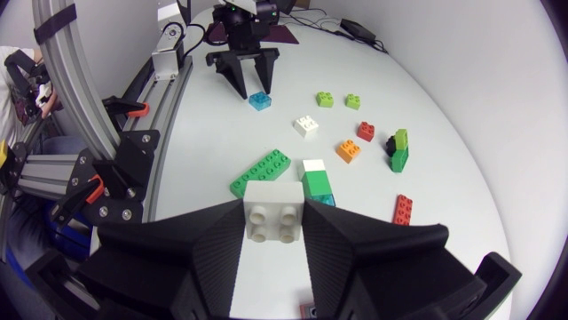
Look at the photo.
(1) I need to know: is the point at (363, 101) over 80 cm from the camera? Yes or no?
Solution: No.
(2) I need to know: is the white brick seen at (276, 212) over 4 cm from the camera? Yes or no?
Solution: Yes.
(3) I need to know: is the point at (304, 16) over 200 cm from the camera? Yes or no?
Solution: No.
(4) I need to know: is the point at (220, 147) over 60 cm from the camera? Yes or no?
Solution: No.
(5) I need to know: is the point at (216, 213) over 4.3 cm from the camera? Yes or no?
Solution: Yes.
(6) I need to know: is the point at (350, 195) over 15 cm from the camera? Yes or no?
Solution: Yes.
